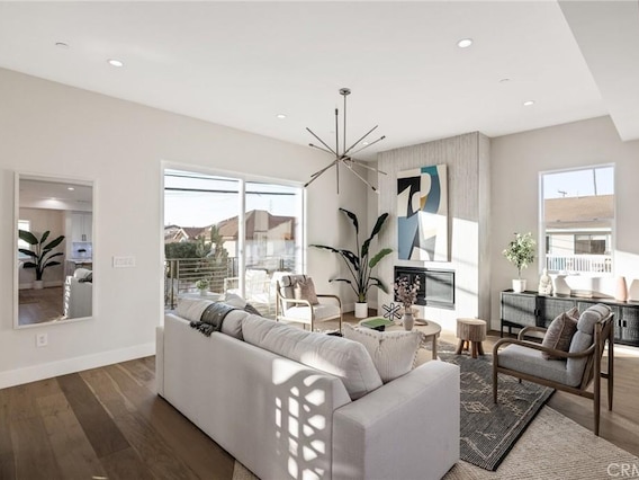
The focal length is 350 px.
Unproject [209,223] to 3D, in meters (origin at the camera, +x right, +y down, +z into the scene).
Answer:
(-1.52, -0.23, 4.98)

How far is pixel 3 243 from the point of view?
3392 millimetres

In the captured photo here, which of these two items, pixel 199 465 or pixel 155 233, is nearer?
pixel 199 465

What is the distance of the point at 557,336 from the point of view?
2.64 m

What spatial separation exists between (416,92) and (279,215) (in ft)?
9.53

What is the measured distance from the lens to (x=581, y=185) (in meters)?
4.67

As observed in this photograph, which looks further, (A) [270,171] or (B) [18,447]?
(A) [270,171]

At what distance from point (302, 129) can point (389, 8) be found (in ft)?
8.99

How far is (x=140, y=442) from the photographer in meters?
2.42

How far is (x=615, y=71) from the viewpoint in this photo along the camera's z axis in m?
2.59

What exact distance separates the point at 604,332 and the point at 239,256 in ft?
14.1

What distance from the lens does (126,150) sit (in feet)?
13.6

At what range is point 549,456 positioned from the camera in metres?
2.18

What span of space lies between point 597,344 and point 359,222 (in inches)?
197

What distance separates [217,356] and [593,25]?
3.10 m

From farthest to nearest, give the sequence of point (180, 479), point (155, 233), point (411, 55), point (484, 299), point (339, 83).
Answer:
point (484, 299), point (155, 233), point (339, 83), point (411, 55), point (180, 479)

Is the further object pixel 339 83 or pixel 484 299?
pixel 484 299

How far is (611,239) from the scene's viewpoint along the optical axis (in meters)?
4.41

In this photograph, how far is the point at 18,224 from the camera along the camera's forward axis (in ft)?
11.3

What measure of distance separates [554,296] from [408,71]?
340 cm

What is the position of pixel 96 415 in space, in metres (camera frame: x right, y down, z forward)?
(-1.73, 1.36, 2.82)

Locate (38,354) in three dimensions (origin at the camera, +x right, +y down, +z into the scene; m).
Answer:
(-2.75, 1.12, 3.58)

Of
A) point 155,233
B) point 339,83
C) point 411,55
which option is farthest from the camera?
point 155,233
